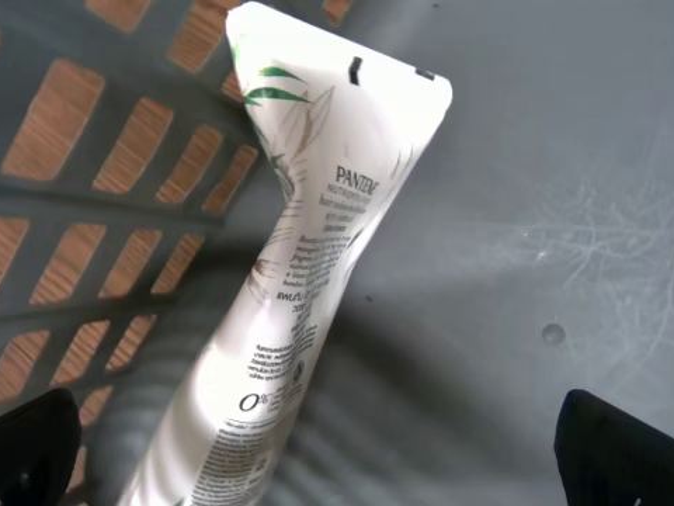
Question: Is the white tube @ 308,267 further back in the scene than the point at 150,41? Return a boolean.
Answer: true

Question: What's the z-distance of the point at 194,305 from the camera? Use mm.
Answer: 176 millimetres

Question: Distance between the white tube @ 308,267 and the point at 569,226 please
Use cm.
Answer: 9 centimetres

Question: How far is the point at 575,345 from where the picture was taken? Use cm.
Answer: 16 centimetres

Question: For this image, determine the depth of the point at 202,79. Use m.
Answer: 0.11 metres

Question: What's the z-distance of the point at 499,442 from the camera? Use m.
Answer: 0.16 metres

